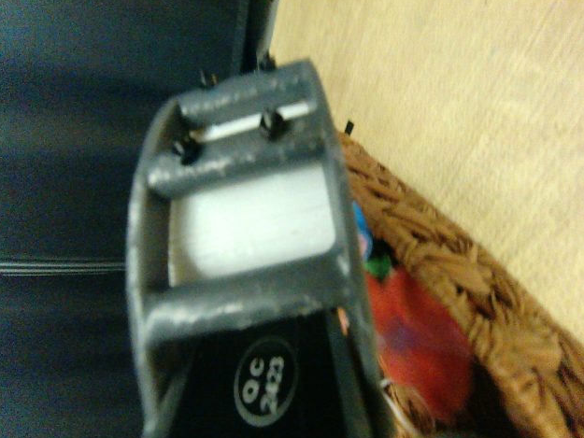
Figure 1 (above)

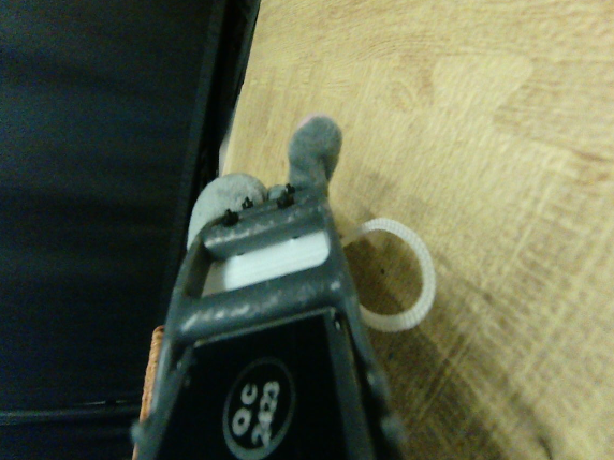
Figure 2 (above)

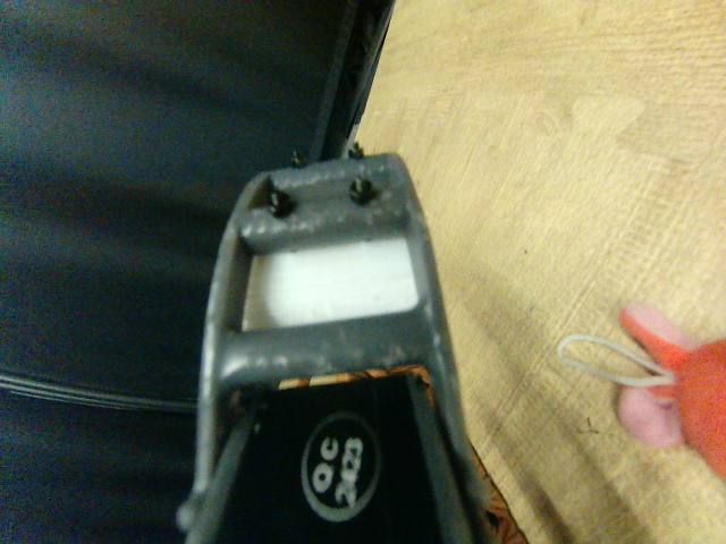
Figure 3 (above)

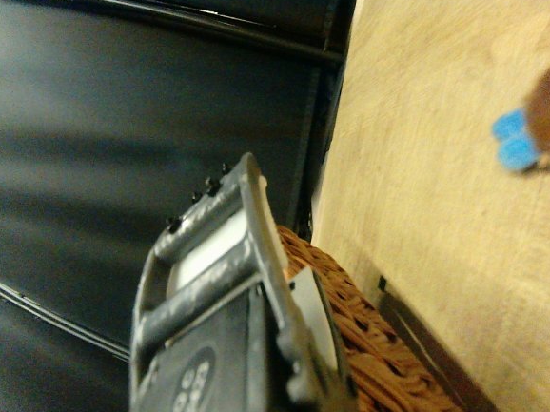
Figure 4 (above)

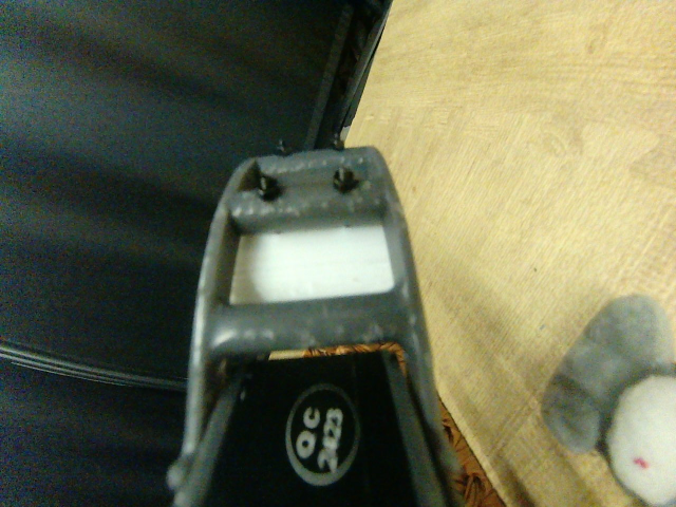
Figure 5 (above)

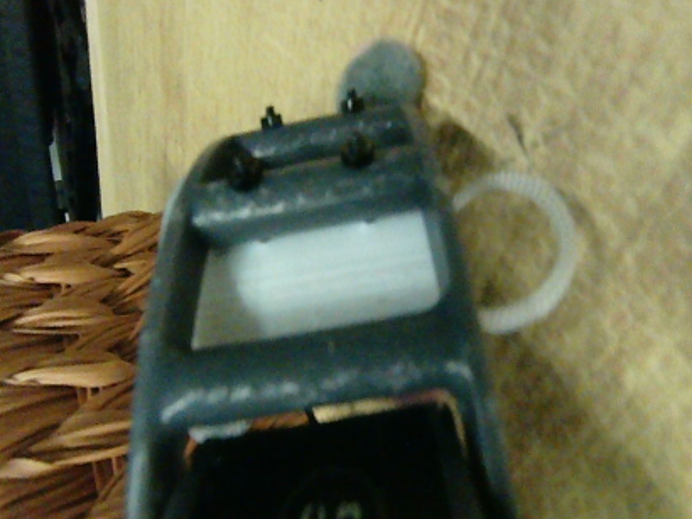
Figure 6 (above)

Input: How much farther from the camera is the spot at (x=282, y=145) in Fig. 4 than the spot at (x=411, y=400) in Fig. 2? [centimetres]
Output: 44.6 centimetres
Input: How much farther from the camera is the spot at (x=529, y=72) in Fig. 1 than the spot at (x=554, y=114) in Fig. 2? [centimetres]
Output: 4.7 centimetres
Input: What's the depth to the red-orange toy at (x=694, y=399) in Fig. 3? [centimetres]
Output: 10.5 centimetres
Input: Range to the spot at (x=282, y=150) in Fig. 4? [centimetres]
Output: 56.3 centimetres
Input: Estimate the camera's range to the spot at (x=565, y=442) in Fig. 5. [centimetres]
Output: 14.3 centimetres
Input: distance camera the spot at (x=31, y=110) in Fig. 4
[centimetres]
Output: 55.4 centimetres
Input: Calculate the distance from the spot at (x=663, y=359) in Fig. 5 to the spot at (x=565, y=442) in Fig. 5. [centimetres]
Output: 6.0 centimetres
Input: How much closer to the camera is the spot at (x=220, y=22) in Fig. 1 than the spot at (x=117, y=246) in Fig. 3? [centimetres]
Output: 7.0 centimetres
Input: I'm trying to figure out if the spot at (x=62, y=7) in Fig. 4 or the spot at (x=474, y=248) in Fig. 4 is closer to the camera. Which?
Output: the spot at (x=474, y=248) in Fig. 4
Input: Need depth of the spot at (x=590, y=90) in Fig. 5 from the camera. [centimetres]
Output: 16.3 centimetres
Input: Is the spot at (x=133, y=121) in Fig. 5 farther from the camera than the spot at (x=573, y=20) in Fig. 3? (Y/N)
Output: Y
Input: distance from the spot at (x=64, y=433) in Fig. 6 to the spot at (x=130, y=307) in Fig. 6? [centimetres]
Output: 4.9 centimetres
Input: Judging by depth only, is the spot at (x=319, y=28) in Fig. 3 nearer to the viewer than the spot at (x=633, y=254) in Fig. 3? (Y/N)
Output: N
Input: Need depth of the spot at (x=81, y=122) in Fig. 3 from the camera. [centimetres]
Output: 43.5 centimetres
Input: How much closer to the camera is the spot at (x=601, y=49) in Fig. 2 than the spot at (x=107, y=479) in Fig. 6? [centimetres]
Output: 5.1 centimetres
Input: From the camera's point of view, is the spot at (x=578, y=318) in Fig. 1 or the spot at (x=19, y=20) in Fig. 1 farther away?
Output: the spot at (x=19, y=20) in Fig. 1
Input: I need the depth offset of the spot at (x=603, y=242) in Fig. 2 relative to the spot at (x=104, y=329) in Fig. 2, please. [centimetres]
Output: -44.5 centimetres
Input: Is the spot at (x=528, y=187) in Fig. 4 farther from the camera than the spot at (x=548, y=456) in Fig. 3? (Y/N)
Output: N
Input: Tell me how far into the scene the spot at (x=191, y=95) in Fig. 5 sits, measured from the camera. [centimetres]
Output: 45.4 centimetres
